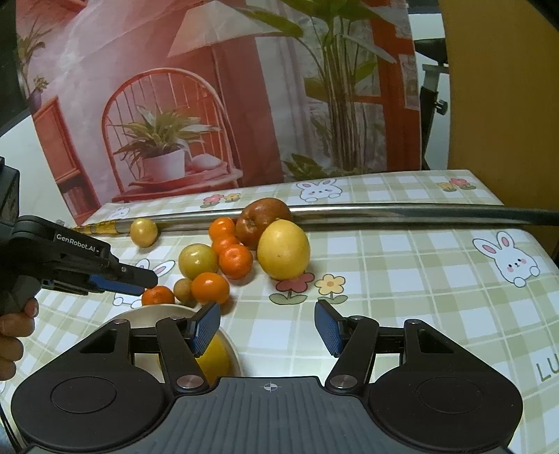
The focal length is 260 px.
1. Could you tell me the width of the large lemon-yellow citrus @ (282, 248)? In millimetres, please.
About 54 mm
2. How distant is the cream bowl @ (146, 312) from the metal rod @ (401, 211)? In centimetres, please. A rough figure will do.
About 32 cm
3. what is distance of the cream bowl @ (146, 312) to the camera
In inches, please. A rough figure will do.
About 10 in
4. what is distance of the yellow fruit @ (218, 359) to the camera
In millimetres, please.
About 173 mm
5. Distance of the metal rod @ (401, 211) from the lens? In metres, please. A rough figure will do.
About 0.30 m
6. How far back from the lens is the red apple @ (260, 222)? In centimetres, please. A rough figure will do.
About 29 cm
